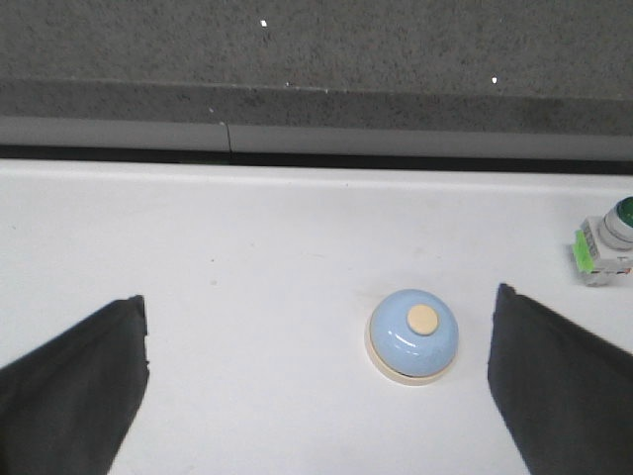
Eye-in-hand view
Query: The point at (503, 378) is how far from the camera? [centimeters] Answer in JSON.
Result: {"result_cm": 8.9}
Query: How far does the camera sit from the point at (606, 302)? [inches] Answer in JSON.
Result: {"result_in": 14.6}
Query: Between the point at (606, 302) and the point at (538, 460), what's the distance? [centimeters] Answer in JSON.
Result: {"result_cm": 34.9}
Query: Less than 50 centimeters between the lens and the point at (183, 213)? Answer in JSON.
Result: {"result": true}
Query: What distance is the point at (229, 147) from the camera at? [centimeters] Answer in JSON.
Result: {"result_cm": 42.8}
